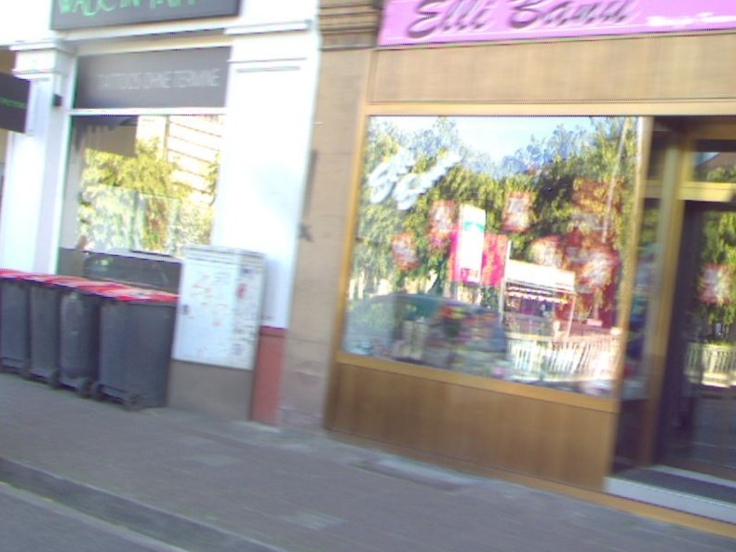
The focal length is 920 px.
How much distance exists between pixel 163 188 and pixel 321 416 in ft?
23.5

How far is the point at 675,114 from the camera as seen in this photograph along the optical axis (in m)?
6.30

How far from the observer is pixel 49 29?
37.1ft

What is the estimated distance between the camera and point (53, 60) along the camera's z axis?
36.8ft

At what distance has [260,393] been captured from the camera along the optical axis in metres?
8.66

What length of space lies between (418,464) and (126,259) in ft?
19.0

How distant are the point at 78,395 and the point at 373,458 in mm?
3335

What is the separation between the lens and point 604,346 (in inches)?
286

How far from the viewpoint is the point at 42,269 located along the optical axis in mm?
11277

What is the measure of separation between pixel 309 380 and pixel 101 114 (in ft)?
14.7

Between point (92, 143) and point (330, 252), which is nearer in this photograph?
point (330, 252)

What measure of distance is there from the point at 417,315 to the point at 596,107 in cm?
298

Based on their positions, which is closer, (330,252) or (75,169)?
(330,252)

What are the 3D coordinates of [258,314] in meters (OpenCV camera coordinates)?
(-0.98, 0.34, 8.67)

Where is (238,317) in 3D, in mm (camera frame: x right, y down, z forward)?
(-1137, 366, 8502)

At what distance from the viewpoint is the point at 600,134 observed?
732 cm

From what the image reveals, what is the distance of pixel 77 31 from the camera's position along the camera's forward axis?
10.9 meters

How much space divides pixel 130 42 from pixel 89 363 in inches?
138

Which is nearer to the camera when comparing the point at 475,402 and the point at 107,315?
the point at 475,402

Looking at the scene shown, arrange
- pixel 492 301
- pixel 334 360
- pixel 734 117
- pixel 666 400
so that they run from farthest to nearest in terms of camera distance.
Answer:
pixel 492 301, pixel 334 360, pixel 666 400, pixel 734 117

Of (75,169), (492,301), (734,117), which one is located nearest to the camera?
(734,117)

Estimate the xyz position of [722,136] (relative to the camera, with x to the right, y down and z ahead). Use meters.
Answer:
(2.68, -1.03, 6.72)

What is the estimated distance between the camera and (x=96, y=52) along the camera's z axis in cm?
1109
